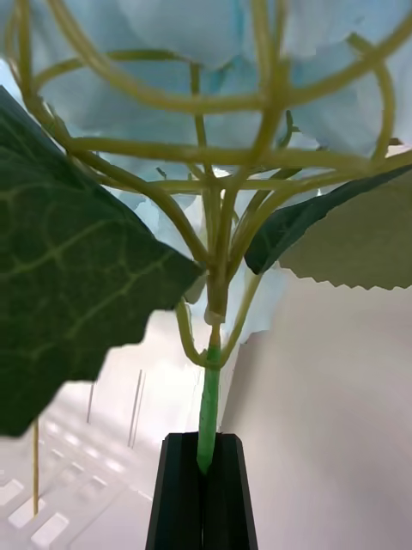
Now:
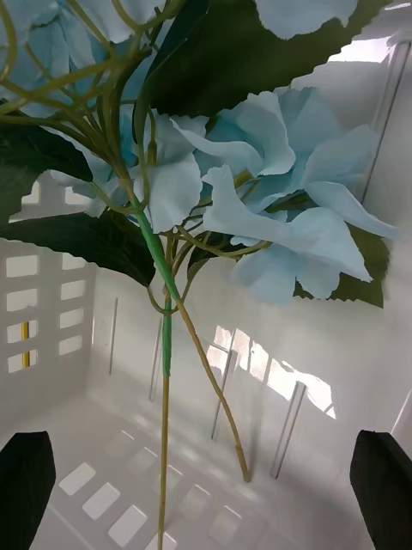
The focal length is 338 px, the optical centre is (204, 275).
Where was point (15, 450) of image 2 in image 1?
on the gripper
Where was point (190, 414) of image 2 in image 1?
[72, 404]
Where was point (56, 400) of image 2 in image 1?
out of view
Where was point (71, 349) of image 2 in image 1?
out of view
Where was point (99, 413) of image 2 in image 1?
out of view
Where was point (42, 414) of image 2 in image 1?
out of view
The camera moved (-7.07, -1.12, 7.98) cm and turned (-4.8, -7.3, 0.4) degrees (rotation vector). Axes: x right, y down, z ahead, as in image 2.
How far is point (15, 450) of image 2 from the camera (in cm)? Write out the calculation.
In image 1: it moves with the camera, so can't triangulate
Depth ≈ 9.0 cm
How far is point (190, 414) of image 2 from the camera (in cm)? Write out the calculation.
In image 1: (72, 404)
Lens distortion: small
Without the rotation = (72, 404) rotated by (4.8, 7.3, -0.4) degrees = (123, 369)
Shift in x = 123 − 190 = -67 px
Pixels from centre = 123 − 204 = -81 px
Depth = (focal length × move right − pixels from centre × move ahead) ÷ shift = (338 × (-7.07) − (-81) × 7.98) ÷ (-67) = (-2389.66 − (-646.38)) ÷ (-67) = -1743.28 ÷ (-67) = 26.0 cm
